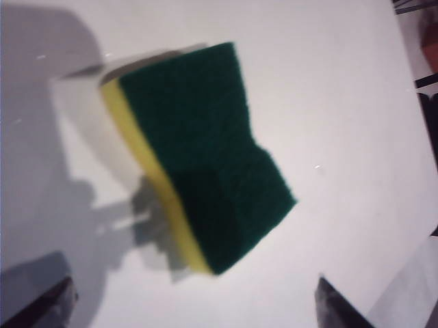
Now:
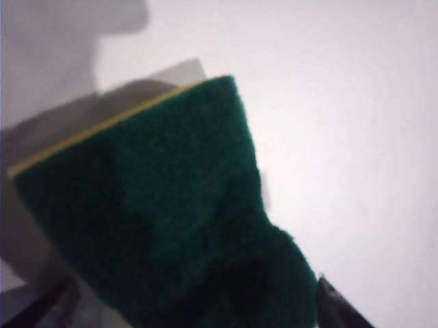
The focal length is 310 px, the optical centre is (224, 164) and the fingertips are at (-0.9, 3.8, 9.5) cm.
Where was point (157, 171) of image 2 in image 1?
[191, 91]
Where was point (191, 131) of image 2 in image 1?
[210, 70]
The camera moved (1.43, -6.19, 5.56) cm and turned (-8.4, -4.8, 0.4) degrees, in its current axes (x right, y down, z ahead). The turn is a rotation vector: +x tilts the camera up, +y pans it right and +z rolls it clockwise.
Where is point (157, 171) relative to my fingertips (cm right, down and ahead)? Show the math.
In image 1: (191, 91)
Lens distortion: small
With the camera's turn undone = (191, 91) rotated by (8.4, 4.8, -0.4) degrees = (216, 42)
Disparity in y = 42 - 171 = -129 px
Pixels from centre = 42 - 164 = -122 px
Depth = (focal length · move down - pixels from centre · move ahead) / disparity = (310 · (-6.19) - (-122) · 5.56) / (-129) = (-1918.9 - (-678.32)) / (-129) = -1240.58 / (-129) = 9.6 cm
Right of the camera = (x - centre x) · depth / focal length = (157 - 224) · 9.6 / 310 = -2.1 cm
Down from the camera = (y - centre y) · depth / focal length = (171 - 164) · 9.6 / 310 = 0.2 cm
From the fingertips = (right, down, depth) - fingertips = (-2.1, 0.2, 9.6) - (-0.9, 3.8, 9.5) = (-1.2, -3.6, 0.1) cm
Would the fingertips close on that exact spot? no
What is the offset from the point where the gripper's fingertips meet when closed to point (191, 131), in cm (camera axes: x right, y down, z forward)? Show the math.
In image 1: (210, 70)
Lens distortion: small
With the camera's turn undone = (210, 70) rotated by (8.4, 4.8, -0.4) degrees = (235, 18)
Disparity in y = 18 - 131 = -113 px
Pixels from centre = 18 - 164 = -146 px
Depth = (focal length · move down - pixels from centre · move ahead) / disparity = (310 · (-6.19) - (-146) · 5.56) / (-113) = (-1918.9 - (-811.76)) / (-113) = -1107.14 / (-113) = 9.8 cm
Right of the camera = (x - centre x) · depth / focal length = (191 - 224) · 9.8 / 310 = -1.0 cm
Down from the camera = (y - centre y) · depth / focal length = (131 - 164) · 9.8 / 310 = -1.0 cm
From the fingertips = (right, down, depth) - fingertips = (-1.0, -1.0, 9.8) - (-0.9, 3.8, 9.5) = (-0.1, -4.8, 0.3) cm
Would the fingertips close on that exact spot? no
